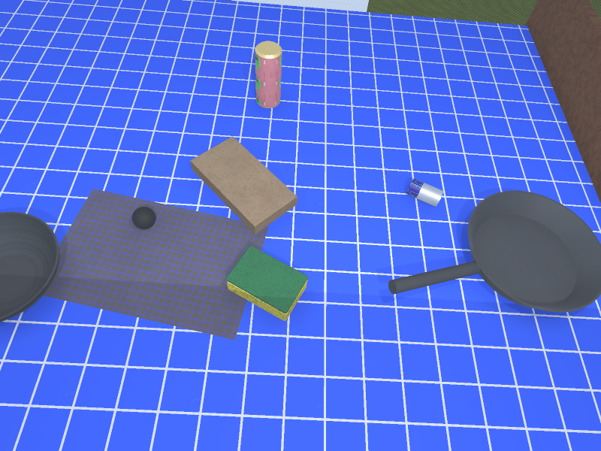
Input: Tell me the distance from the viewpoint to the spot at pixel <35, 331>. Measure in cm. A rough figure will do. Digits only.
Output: 66
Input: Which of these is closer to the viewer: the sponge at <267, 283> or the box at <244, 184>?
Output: sponge
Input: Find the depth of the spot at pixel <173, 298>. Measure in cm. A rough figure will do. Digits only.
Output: 70
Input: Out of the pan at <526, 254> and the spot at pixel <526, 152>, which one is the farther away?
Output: spot at pixel <526, 152>
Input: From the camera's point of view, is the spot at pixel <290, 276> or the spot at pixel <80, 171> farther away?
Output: spot at pixel <80, 171>
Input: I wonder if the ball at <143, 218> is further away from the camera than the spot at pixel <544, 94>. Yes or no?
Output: No.
